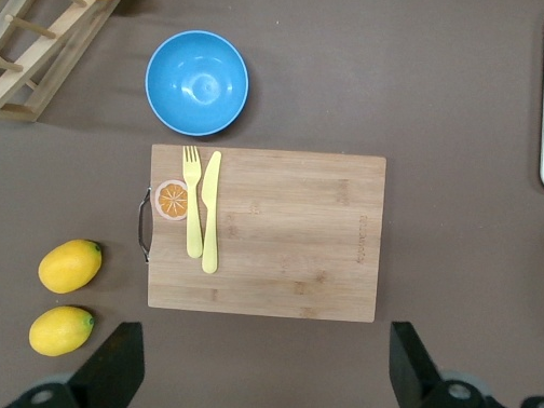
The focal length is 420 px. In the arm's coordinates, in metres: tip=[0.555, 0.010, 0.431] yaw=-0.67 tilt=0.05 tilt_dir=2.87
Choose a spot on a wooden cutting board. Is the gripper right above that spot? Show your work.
Wooden cutting board: pixel (298, 217)
Going straight down, the gripper lands at: (300, 185)
Offset right in the image ≈ -0.003 m
Offset up in the image ≈ -0.046 m
Image right, in the arm's axes = (cos(yaw), sin(yaw)) = (cos(-0.67), sin(-0.67)) = (0.784, -0.621)
Image up, in the arm's axes = (-sin(yaw), cos(yaw)) = (0.621, 0.784)
Move = offset right × image right + offset up × image up = -0.003 × (0.784, -0.621) + (-0.046) × (0.621, 0.784) = (-0.031, -0.034) m
New position = tip + move = (0.555, 0.010) + (-0.031, -0.034) = (0.524, -0.024) m
Length of the move = √((-0.031)² + (-0.034)²) = 0.046 m
Lined up (within 0.02 m)? 0.046 ≥ 0.02, so no
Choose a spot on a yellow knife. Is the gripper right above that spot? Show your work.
Yellow knife: pixel (209, 187)
Going straight down, the gripper lands at: (300, 185)
Offset right in the image ≈ -0.125 m
Offset up in the image ≈ -0.001 m
Image right, in the arm's axes = (cos(yaw), sin(yaw)) = (cos(-0.67), sin(-0.67)) = (0.784, -0.621)
Image up, in the arm's axes = (-sin(yaw), cos(yaw)) = (0.621, 0.784)
Move = offset right × image right + offset up × image up = -0.125 × (0.784, -0.621) + (-0.001) × (0.621, 0.784) = (-0.099, 0.077) m
New position = tip + move = (0.555, 0.010) + (-0.099, 0.077) = (0.456, 0.087) m
Length of the move = √((-0.099)² + 0.077²) = 0.125 m
Lined up (within 0.02 m)? 0.125 ≥ 0.02, so no
